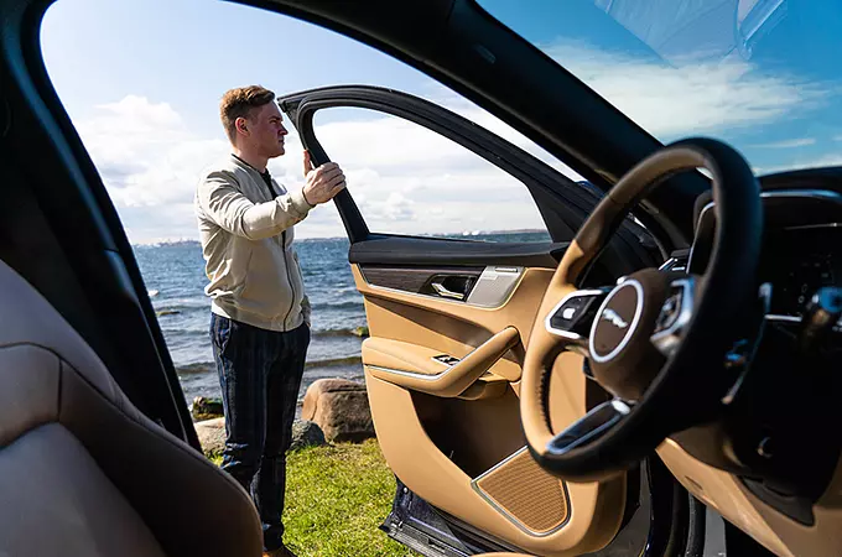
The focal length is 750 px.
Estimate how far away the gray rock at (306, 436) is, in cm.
470.5
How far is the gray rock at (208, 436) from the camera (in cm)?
479.9
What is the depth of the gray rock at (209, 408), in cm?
771.9
